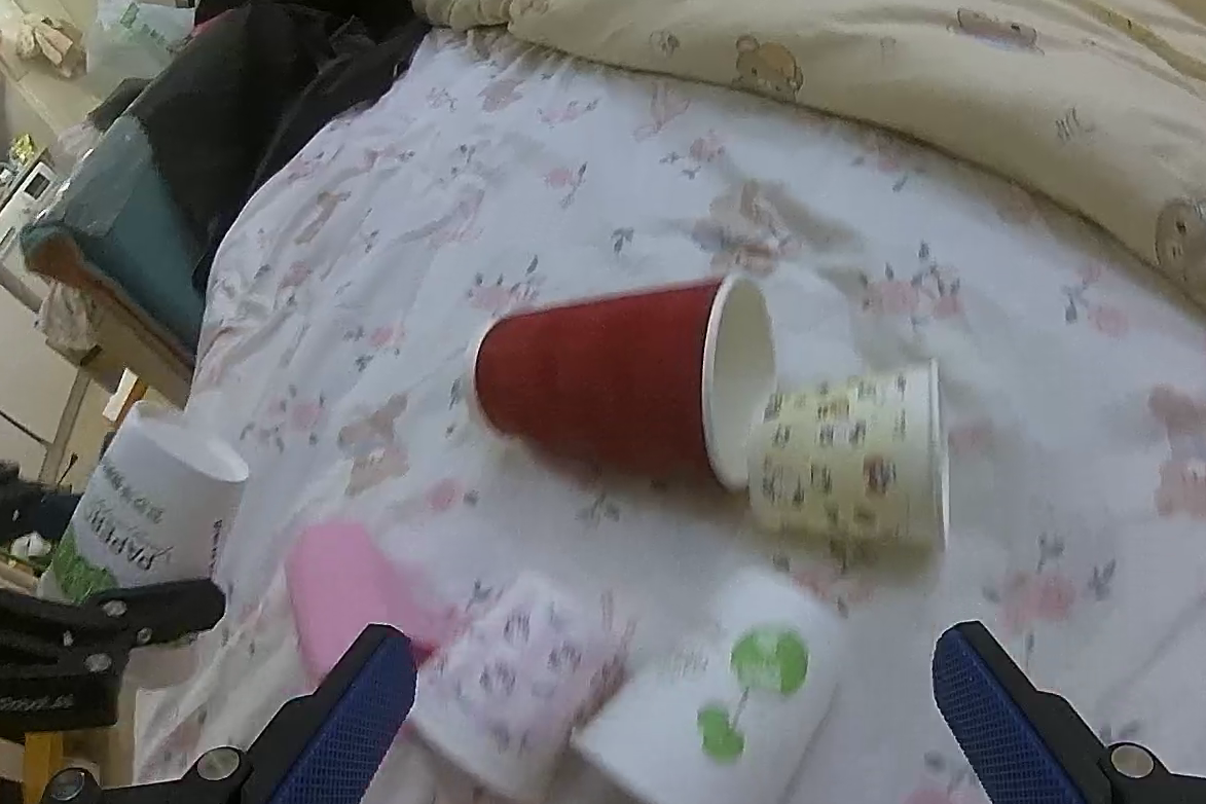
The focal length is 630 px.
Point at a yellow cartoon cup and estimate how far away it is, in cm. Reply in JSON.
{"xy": [849, 448], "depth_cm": 20.9}
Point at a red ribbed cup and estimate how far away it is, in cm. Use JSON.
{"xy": [613, 381], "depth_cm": 23.8}
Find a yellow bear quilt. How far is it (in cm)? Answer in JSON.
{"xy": [1058, 3], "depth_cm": 28.2}
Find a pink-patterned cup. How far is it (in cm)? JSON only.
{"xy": [520, 691], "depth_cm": 19.9}
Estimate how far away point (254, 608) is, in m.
0.308
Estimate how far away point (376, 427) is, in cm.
35.1
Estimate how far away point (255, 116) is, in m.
0.592
